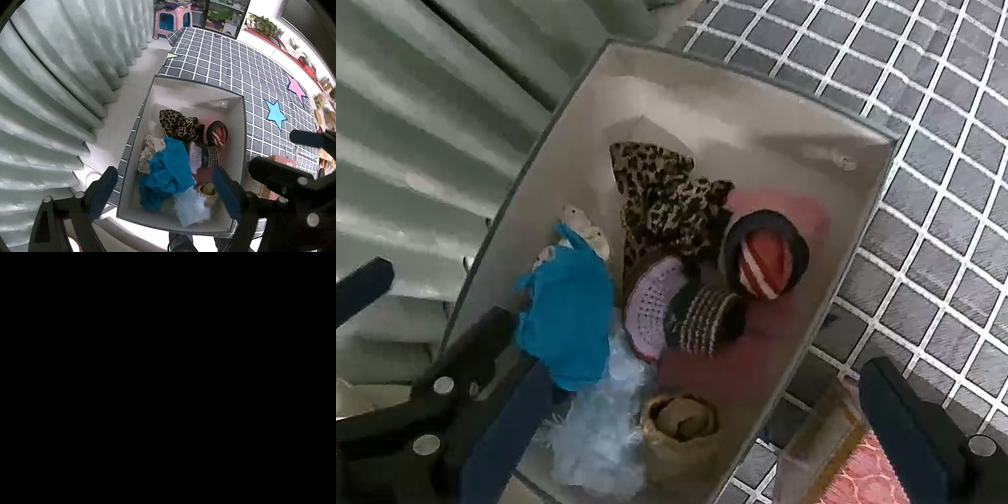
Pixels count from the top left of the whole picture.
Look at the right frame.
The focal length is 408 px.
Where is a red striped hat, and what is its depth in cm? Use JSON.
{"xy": [766, 257], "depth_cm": 24.0}
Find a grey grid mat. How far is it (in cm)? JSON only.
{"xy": [996, 124], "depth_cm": 27.4}
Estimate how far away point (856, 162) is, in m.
0.252
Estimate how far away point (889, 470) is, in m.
0.125
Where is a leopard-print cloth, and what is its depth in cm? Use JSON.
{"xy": [667, 198], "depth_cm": 28.1}
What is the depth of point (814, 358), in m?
0.278
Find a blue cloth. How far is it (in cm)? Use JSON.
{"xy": [567, 315], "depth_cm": 21.2}
